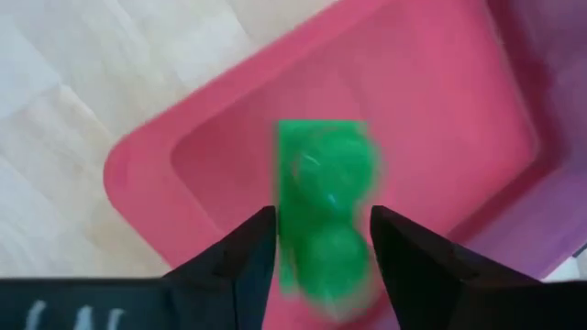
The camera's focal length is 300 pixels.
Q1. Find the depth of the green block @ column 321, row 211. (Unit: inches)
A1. 3.5 inches

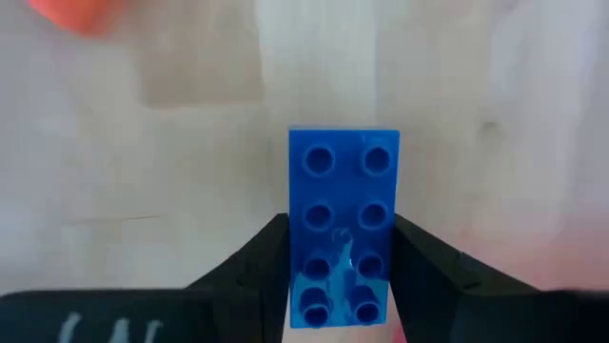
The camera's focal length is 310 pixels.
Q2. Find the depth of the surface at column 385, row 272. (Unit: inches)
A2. 3.7 inches

